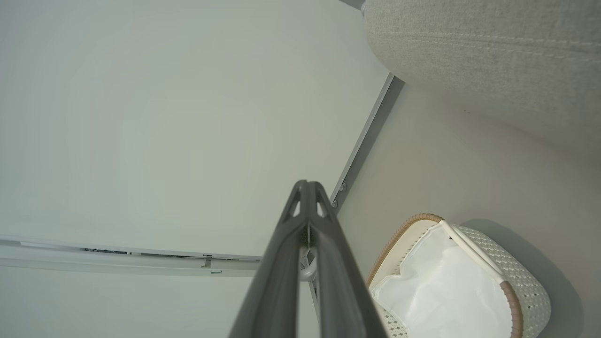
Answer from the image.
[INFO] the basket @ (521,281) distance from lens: 11.5 inches
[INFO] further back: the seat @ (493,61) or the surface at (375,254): the surface at (375,254)
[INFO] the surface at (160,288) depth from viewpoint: 28.2 inches
